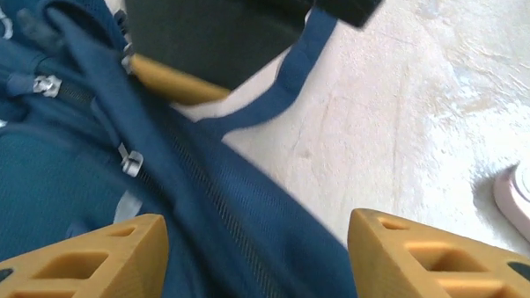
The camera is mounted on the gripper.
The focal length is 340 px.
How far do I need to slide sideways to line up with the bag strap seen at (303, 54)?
3.5 centimetres to the right
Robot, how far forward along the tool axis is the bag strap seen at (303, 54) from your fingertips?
17.1 centimetres
